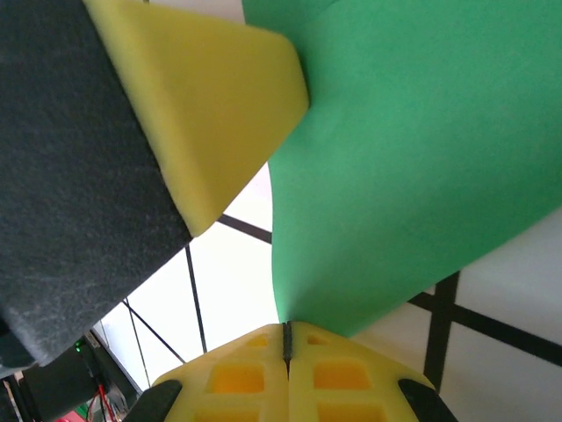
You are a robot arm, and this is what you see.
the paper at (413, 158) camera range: 6 cm
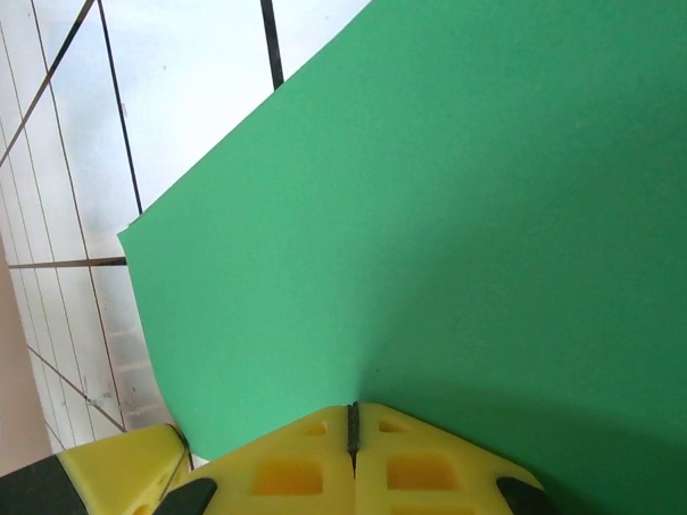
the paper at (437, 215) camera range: 7 cm
